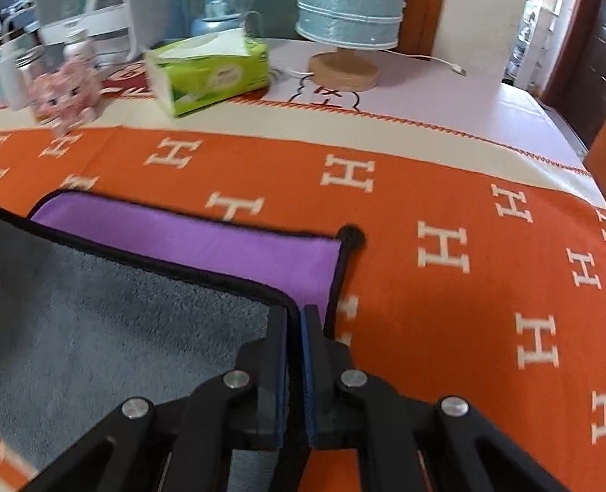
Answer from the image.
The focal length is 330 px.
Distance of the towel located at (104, 332) from the lens? Answer: ~14.0 cm
For this image, is the spot at (300, 87) less than 20 cm away from the camera? Write 1 for yes and 0 for no. Answer: 0
Would you say the spot at (153, 44) or the spot at (344, 221) is farther from the camera? Answer: the spot at (153, 44)
camera-to-spot at (466, 43) minus camera-to-spot at (506, 273)? Answer: ~22.7 cm
what is distance of the spot at (141, 40) to the camera Answer: ~43.7 cm
The spot at (466, 43) to the towel located at (104, 332), how far? Answer: ~66.6 cm
Has the spot at (201, 19) got more than 58 cm of space between it and the camera? Write 1 for yes and 0 for no. Answer: 0
